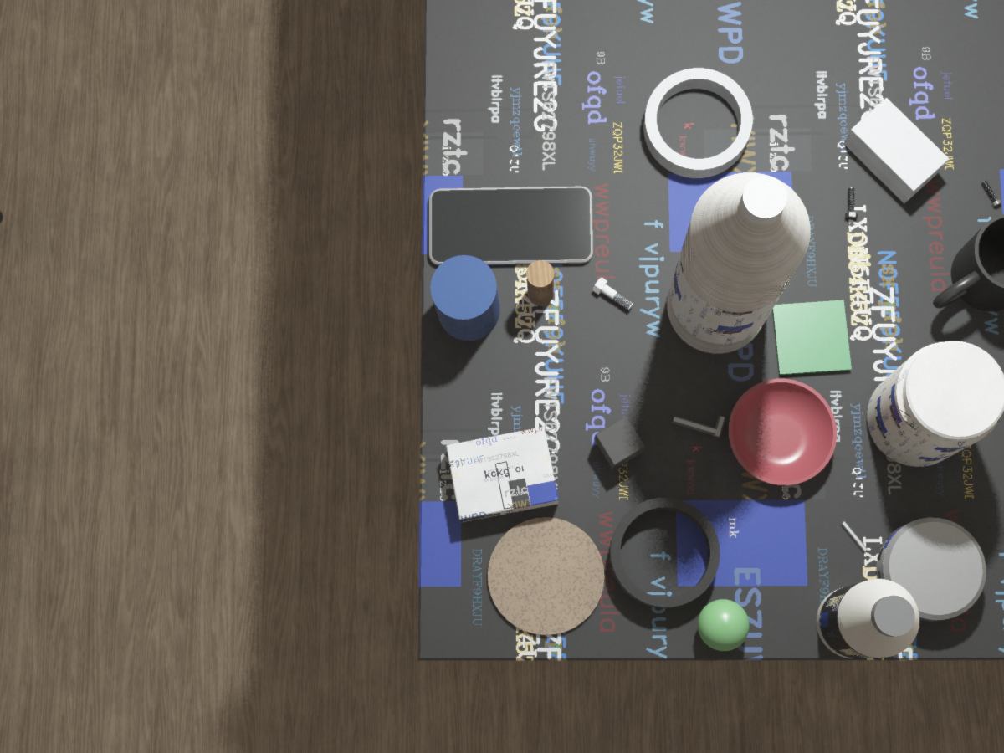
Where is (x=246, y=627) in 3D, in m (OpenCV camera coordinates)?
(-0.344, 0.337, 2.021)

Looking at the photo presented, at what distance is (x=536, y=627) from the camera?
50.44 inches

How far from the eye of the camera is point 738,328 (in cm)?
123.0

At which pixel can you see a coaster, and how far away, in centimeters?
(545, 576), 128.9 centimeters

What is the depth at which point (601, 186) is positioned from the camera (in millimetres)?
1359

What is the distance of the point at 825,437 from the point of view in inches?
50.88

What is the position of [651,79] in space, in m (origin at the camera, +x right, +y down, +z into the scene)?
(0.137, -0.272, 1.377)

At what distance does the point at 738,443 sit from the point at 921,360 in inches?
7.33

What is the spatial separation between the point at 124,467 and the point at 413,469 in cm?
39.9

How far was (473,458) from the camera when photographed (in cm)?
128.7

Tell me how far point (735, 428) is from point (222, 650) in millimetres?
977

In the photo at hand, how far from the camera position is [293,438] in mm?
2068

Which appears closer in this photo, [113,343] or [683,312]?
[683,312]

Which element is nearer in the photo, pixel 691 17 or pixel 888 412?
pixel 888 412

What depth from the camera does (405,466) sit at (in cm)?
205.5

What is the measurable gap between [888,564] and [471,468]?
35.8cm

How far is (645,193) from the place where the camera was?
1.356m

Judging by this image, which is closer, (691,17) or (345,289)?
(691,17)

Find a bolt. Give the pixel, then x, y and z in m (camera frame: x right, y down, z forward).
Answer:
(991,193), at (0.436, -0.163, 1.339)
